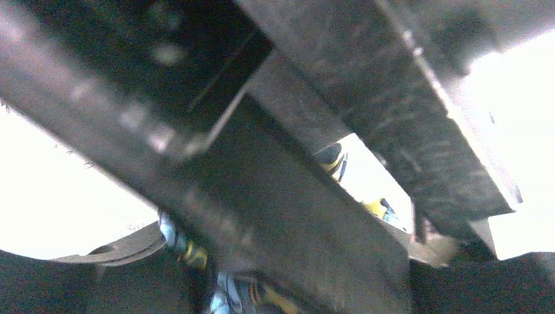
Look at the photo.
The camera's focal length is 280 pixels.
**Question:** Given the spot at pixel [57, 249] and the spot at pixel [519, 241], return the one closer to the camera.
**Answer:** The spot at pixel [57, 249]

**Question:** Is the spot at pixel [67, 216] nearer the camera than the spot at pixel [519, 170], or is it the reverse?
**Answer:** The spot at pixel [67, 216]

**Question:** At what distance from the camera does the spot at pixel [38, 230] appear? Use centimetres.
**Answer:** Approx. 14.3 cm

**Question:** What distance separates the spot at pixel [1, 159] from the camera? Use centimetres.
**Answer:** Approx. 13.5 cm

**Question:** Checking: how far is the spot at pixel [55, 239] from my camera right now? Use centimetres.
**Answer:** Approx. 14.5 cm

